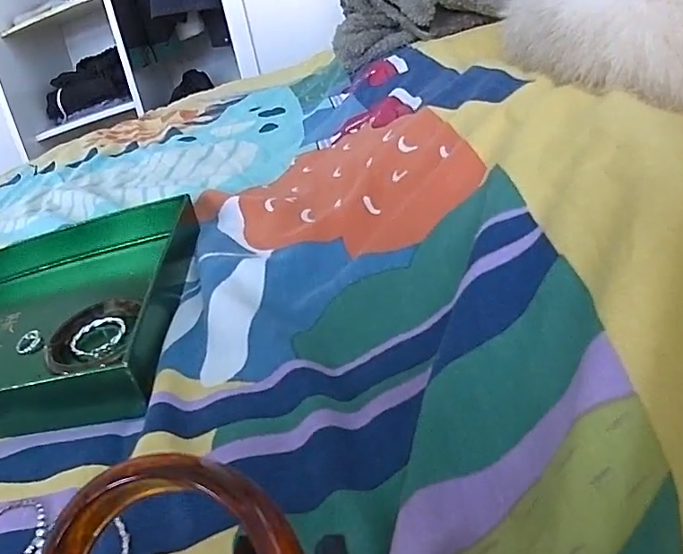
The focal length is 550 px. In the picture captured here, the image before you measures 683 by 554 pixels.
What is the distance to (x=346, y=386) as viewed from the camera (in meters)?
0.235

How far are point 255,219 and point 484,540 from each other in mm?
287

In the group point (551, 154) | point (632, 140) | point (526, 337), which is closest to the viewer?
point (526, 337)

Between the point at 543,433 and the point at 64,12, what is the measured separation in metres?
1.805

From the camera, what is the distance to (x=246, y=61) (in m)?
1.437

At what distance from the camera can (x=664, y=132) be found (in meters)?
0.212

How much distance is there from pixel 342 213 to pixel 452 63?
28.0 cm

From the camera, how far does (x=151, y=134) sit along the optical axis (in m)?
0.838

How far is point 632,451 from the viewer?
12.3 centimetres

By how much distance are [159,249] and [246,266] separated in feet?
0.445

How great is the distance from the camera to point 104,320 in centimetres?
33.7

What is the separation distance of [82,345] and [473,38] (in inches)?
20.95

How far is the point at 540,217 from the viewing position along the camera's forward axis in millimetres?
225

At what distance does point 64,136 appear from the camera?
1.621 metres

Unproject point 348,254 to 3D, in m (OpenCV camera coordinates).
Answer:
(0.004, -0.013, 0.310)

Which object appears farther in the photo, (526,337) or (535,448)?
(526,337)

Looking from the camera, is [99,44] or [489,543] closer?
[489,543]

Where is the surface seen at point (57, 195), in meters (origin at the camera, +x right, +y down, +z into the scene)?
(-0.345, -0.117, 0.618)

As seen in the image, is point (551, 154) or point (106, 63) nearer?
point (551, 154)

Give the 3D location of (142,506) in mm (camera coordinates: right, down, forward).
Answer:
(-82, 92, 200)

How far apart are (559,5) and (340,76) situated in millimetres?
502

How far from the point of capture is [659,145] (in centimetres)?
20.3

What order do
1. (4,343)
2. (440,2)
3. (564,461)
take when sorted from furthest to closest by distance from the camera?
1. (440,2)
2. (4,343)
3. (564,461)
